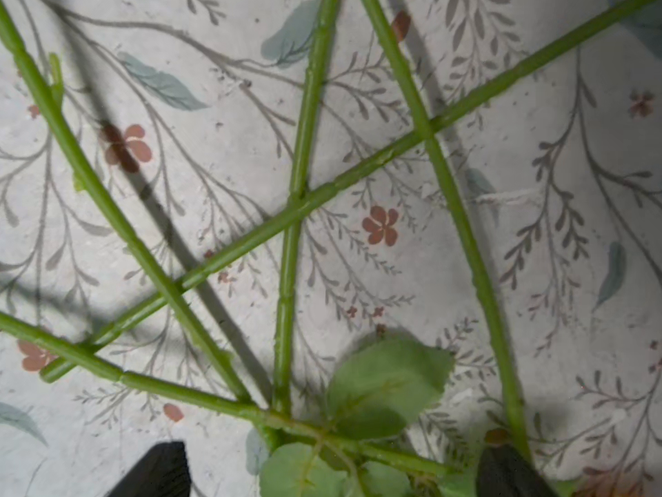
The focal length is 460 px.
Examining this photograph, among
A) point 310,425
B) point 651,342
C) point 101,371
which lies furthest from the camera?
point 651,342

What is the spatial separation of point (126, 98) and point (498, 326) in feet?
0.479

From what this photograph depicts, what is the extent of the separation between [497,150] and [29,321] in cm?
17.1

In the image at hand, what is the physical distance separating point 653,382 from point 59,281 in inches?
9.47

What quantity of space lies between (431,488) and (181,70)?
0.178 m

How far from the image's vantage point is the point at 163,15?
13.5 centimetres

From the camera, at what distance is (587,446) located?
213 millimetres

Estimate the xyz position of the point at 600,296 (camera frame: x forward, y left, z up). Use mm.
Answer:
(189, -109, -17)

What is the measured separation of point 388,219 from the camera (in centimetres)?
16.6

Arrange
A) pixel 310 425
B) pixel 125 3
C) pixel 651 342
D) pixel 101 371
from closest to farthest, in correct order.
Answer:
pixel 125 3 < pixel 101 371 < pixel 310 425 < pixel 651 342

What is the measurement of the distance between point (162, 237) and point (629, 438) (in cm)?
21.6

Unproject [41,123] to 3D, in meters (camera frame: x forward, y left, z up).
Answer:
(0.141, 0.088, 0.036)

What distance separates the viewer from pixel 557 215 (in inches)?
6.86

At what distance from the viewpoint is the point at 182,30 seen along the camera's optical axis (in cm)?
13.7

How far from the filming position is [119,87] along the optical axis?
141 millimetres

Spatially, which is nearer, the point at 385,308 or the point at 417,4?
the point at 417,4

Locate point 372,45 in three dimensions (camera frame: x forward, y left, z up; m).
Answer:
(0.145, -0.013, 0.062)

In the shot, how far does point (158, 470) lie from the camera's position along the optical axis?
0.297ft

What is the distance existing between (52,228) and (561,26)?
7.11 inches

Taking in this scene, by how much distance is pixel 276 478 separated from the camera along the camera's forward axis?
0.585 ft

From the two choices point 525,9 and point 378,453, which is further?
point 378,453

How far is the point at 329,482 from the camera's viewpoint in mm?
179

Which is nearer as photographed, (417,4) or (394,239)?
(417,4)
